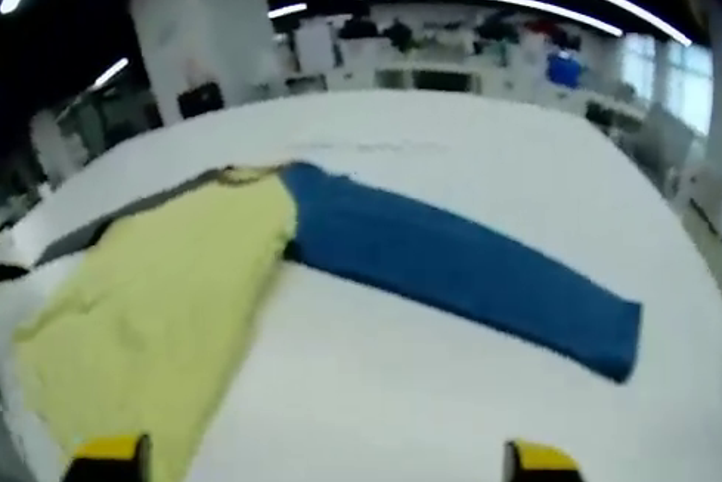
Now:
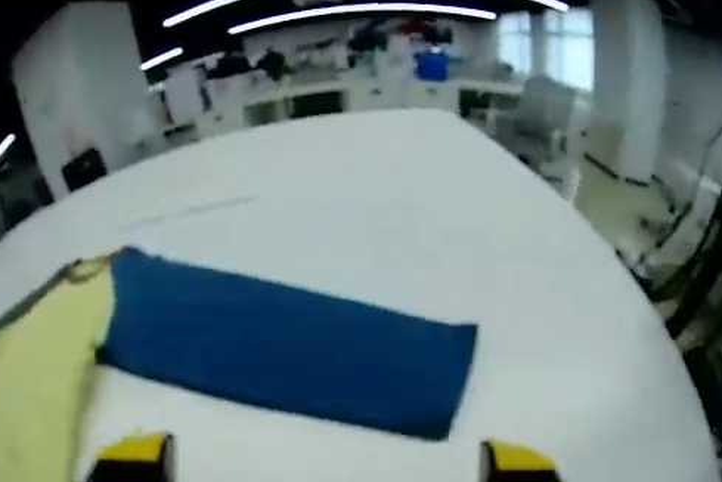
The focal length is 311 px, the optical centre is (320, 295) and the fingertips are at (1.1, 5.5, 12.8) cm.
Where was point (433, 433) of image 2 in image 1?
[616, 376]
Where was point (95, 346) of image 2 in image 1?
[285, 238]
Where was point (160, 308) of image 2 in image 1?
[353, 218]
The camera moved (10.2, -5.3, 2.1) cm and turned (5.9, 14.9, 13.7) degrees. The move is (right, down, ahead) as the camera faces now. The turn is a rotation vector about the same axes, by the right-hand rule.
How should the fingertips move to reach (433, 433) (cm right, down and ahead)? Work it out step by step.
Same point in image 1: (616, 376)
Lens distortion: too large to triangulate
Estimated depth ≈ 15.7 cm
Right of the camera ≈ 6.4 cm
Down from the camera ≈ 7.9 cm
From the fingertips = (right, down, depth) − fingertips = (6.4, 7.9, 15.7) − (1.1, 5.5, 12.8) = (5.3, 2.4, 2.9) cm
Between the fingers? no
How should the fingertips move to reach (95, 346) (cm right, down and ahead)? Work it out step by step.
Same point in image 1: (285, 238)
Lens distortion: too large to triangulate
Estimated depth ≈ 24.4 cm
Right of the camera ≈ -22.2 cm
Down from the camera ≈ 5.0 cm
From the fingertips = (right, down, depth) − fingertips = (-22.2, 5.0, 24.4) − (1.1, 5.5, 12.8) = (-23.3, -0.5, 11.6) cm
Between the fingers? no
